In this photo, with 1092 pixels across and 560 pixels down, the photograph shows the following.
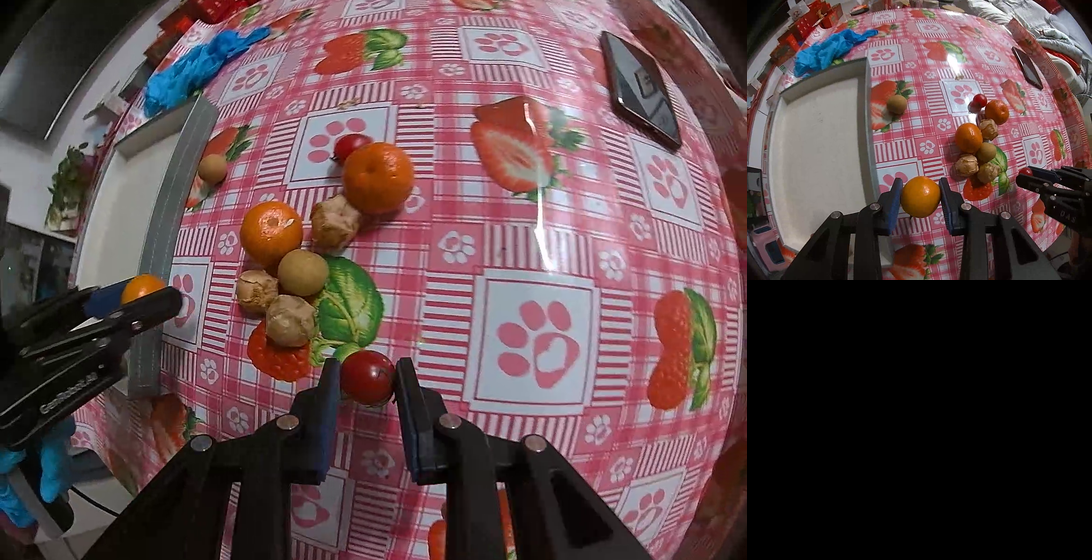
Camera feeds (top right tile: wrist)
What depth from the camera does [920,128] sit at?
17.9 cm

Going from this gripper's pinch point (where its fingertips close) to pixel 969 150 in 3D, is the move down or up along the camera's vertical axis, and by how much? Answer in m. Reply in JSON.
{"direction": "up", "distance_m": 0.030}

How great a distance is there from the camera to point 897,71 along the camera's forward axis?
0.20 meters

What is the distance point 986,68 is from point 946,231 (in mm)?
310

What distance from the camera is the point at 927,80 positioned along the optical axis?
20.0cm

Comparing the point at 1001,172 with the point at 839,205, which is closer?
the point at 839,205

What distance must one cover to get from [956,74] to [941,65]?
34 millimetres

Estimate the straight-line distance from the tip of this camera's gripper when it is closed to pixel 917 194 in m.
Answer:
0.03

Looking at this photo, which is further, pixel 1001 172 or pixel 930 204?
pixel 1001 172

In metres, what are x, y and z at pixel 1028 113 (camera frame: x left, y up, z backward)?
(-0.226, 0.070, -0.205)

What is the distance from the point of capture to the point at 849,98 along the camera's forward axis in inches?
7.03

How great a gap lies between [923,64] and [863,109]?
0.439 ft

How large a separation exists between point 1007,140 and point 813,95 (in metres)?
0.36

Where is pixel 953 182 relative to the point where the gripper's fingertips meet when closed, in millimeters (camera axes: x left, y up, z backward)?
(-43, -12, -35)

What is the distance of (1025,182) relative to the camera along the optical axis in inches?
4.97

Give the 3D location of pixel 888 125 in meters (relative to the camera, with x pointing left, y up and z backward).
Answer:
(0.044, 0.030, -0.177)

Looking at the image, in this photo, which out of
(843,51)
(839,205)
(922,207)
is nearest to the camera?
(922,207)

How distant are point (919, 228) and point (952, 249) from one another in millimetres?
61

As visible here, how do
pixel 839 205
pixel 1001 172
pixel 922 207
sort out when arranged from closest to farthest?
pixel 922 207 < pixel 839 205 < pixel 1001 172

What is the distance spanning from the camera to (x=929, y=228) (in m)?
0.15

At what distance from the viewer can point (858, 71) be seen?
0.607 ft

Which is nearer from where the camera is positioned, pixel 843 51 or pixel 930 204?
pixel 930 204

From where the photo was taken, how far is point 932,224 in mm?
151

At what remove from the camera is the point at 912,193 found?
0.326ft

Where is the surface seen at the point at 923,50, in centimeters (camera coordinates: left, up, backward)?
(-0.6, 19.5, -21.9)

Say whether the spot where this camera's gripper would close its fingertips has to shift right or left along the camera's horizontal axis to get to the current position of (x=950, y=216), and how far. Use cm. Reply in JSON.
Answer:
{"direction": "right", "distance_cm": 1.9}

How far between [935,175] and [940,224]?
0.218 ft
